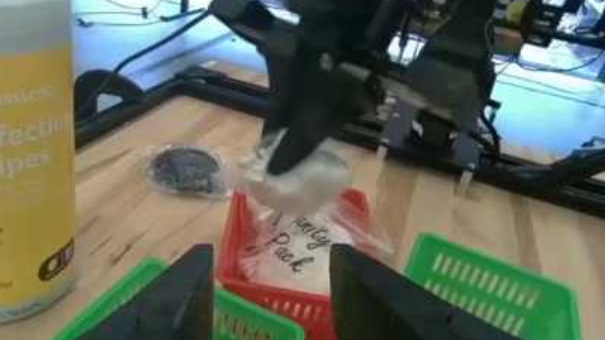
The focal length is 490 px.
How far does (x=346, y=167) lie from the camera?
321mm

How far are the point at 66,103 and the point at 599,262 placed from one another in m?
0.530

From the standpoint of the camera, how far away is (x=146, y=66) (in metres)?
3.309

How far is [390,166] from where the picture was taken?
0.645 meters

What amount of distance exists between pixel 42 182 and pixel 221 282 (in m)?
0.127

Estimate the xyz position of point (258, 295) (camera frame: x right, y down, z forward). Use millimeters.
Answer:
(-29, 82, 315)

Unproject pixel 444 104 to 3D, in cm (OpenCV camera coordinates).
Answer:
(7.0, -3.3, 25.7)

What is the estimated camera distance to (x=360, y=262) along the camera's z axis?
0.317 feet

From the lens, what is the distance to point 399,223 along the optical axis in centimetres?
52.6

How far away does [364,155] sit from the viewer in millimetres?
660

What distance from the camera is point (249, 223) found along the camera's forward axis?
0.393 m

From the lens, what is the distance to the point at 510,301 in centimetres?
38.8

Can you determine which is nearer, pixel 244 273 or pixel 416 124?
pixel 244 273

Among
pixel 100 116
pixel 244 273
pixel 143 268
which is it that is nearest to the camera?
pixel 143 268

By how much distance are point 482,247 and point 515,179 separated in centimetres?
16.4

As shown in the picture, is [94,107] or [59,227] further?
[94,107]

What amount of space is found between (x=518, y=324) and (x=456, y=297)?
0.046 metres

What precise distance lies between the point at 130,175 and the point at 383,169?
312 mm

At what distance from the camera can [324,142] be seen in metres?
0.313

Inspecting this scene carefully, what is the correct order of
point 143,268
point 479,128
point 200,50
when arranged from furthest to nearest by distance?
point 200,50 → point 479,128 → point 143,268

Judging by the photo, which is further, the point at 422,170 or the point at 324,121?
the point at 422,170

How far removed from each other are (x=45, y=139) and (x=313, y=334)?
219 millimetres

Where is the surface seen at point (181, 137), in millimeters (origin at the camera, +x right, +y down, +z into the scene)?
(-153, -41, 600)
